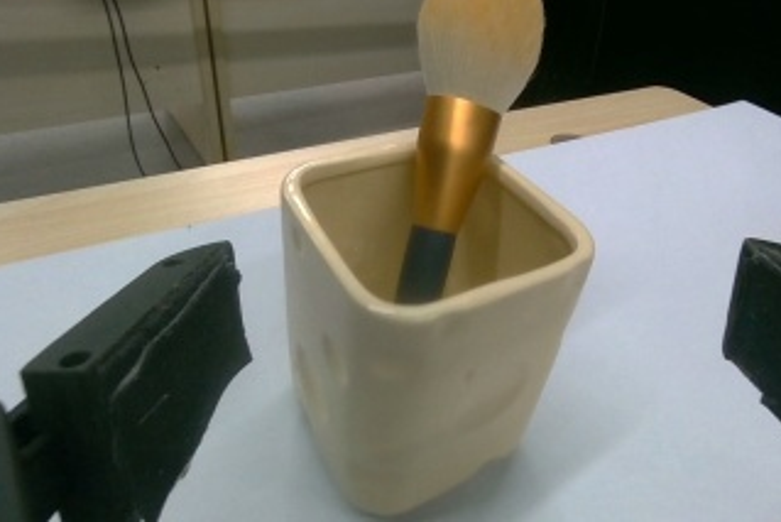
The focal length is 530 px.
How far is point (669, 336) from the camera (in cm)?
28.9
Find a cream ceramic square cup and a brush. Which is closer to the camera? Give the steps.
Cream ceramic square cup: at (419, 376), depth ≈ 14.4 cm
Brush: at (481, 18), depth ≈ 16.9 cm
Comparison: 14.4 < 16.9
Answer: cream ceramic square cup
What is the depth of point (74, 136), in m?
1.29
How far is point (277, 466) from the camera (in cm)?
20.7
